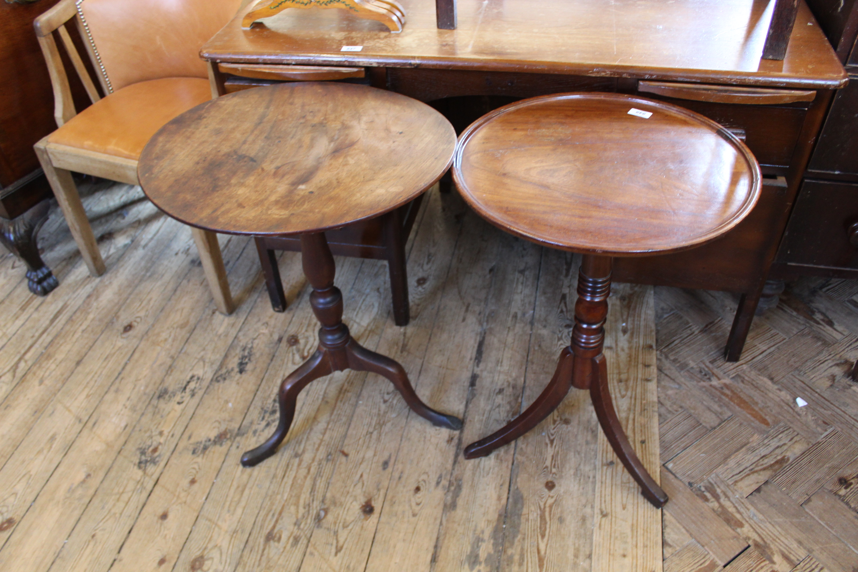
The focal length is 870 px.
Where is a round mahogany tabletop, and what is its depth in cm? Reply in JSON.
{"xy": [294, 157], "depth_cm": 159.6}
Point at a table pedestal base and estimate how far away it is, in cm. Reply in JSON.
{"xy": [581, 376], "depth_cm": 178.6}
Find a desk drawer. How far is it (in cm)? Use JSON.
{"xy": [745, 114], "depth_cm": 173.7}
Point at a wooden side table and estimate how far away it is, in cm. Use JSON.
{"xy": [600, 214], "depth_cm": 144.7}
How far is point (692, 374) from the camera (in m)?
2.080
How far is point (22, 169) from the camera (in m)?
2.325
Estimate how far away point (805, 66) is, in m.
1.682
